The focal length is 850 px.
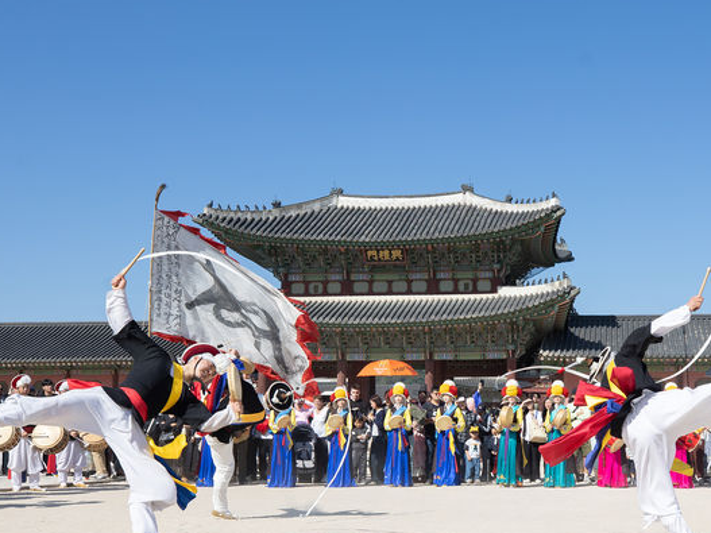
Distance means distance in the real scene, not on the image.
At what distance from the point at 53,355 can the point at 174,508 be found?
1850cm

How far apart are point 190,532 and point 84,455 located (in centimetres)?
789

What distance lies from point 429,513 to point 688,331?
18316 millimetres

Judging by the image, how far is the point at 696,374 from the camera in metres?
24.2

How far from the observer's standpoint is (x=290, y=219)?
26.1 meters

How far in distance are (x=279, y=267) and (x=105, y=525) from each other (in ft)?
55.3

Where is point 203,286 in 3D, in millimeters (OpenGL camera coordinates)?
(-1710, -230, -9641)

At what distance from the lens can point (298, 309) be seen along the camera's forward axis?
9371 mm

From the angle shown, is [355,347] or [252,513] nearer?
[252,513]

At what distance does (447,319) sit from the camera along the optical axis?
22.9m

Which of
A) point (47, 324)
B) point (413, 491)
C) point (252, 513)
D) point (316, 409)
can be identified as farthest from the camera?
point (47, 324)

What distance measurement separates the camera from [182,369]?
24.4 feet

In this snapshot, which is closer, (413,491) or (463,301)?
(413,491)

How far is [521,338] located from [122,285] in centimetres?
1795

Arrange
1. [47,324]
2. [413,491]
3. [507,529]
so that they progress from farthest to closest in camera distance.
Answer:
[47,324] → [413,491] → [507,529]

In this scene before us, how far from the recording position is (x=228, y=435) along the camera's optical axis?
8.23 meters

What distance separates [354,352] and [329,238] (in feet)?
11.1

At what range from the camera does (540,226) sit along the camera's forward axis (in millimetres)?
23336

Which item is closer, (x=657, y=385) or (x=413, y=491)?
(x=657, y=385)

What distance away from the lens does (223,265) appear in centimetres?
870

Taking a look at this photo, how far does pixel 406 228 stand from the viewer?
25262 millimetres

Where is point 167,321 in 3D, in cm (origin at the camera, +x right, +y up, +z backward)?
(-207, -61, -949)

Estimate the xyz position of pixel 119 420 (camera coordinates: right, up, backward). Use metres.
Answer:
(-1.81, -1.18, -6.60)
